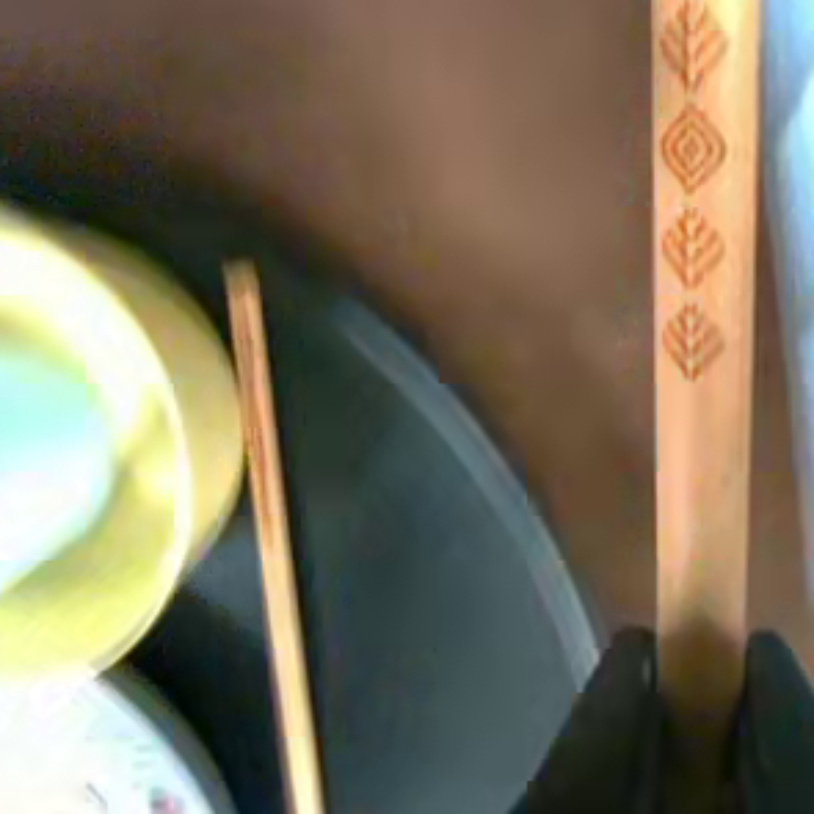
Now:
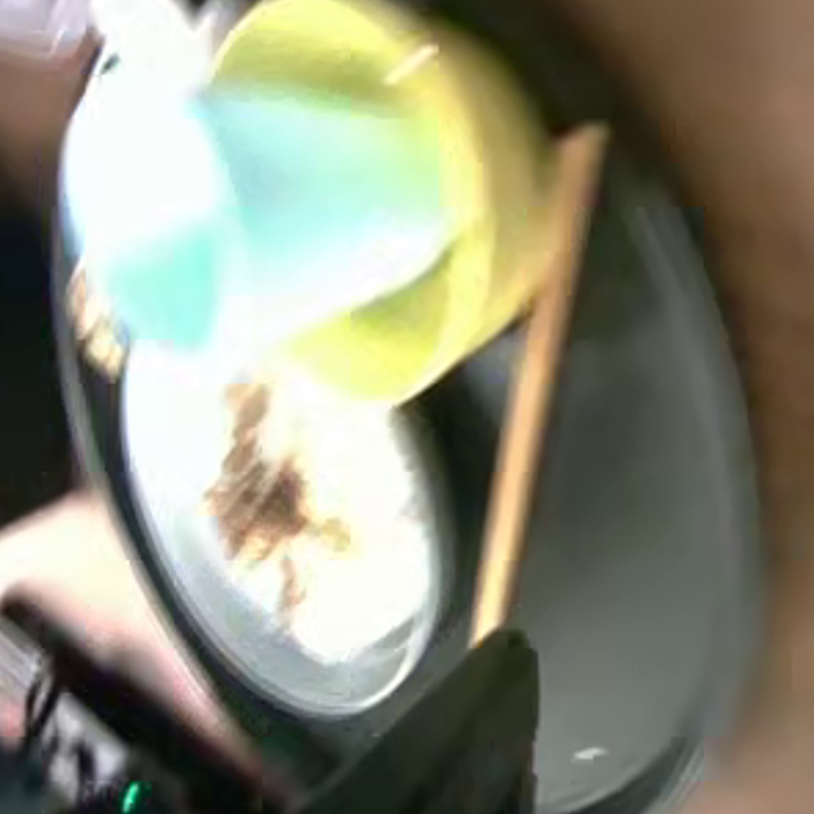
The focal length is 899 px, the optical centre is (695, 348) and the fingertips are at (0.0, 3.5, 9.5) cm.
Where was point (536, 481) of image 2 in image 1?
[313, 705]
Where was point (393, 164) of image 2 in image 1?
[31, 377]
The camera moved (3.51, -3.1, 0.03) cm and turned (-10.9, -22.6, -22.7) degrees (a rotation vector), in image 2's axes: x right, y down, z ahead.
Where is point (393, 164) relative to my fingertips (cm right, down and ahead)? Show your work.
Match in image 1: (31, 377)
Lens distortion: small
Corrected for the turn = (31, 377) rotated by (10.9, 22.6, 22.7) degrees = (518, 56)
Shift in x = 518 - 393 = 125 px
Pixels from centre = 518 - 695 = -177 px
Depth = (focal length × move right - pixels from centre × move ahead) / shift = (899 × 3.51 - (-177) × 0.03) / 125 = (3155.49 - (-5.31)) / 125 = 3160.8 / 125 = 25.3 cm
Right of the camera = (x - centre x) × depth / focal length = (393 - 695) × 25.3 / 899 = -8.5 cm
Down from the camera = (y - centre y) × depth / focal length = (164 - 348) × 25.3 / 899 = -5.2 cm
Offset = (right, down, depth) - fingertips = (-8.5, -5.2, 25.3) - (0.0, 3.5, 9.5) = (-8.5, -8.7, 15.8) cm
Between the fingers? no
